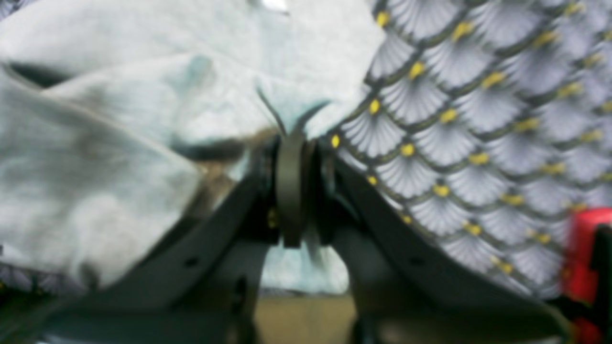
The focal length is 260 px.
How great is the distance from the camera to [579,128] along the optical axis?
0.462ft

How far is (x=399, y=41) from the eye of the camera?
13.1cm

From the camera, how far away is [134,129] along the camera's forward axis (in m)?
0.114

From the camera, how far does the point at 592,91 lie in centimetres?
13.7

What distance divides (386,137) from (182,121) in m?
0.102

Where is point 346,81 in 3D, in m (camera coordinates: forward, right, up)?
(0.118, 0.018, 0.041)

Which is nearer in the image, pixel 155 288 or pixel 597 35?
pixel 155 288

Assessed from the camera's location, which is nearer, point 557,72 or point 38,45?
point 38,45

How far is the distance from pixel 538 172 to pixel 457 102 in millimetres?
63

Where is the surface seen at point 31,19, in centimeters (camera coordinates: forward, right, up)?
(10.5, -11.4, 6.3)

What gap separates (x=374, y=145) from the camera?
141mm

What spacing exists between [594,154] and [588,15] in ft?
0.241

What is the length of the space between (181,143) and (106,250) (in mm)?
67

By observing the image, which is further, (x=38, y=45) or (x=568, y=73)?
(x=568, y=73)

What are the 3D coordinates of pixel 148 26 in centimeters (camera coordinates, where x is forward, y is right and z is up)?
(10.9, -6.6, 6.1)

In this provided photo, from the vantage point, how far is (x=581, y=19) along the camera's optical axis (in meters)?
0.128

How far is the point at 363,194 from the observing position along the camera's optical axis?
0.082 m

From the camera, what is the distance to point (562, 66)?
134mm

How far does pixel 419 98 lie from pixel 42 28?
0.171 metres

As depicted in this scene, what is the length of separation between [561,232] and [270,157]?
177 millimetres

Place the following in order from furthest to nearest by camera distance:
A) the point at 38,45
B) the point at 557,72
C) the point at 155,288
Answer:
the point at 557,72
the point at 38,45
the point at 155,288

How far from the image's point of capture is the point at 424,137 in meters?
0.141

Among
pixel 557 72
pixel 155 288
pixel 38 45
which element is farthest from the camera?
pixel 557 72
